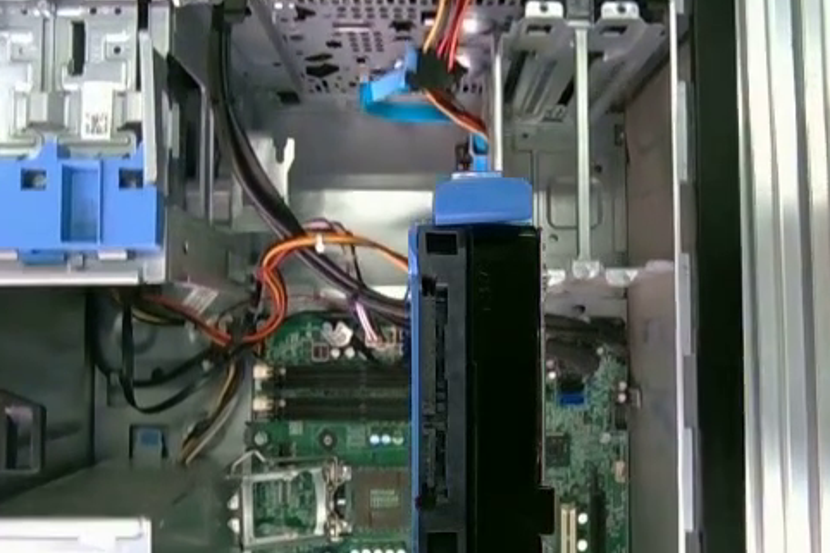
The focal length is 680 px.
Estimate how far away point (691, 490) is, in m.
0.294
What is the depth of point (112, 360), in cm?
44.8
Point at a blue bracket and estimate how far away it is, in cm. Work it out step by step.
Position in the image: (50, 207)
Edges: (67, 159), (67, 255)
Span in pixels = 255 - 159 = 96 px
Actual span ~ 4.2 cm
Depth = focal length * actual span / span in pixels = 680 * 4.2 / 96 = 29.8 cm
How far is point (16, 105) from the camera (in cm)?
30.1
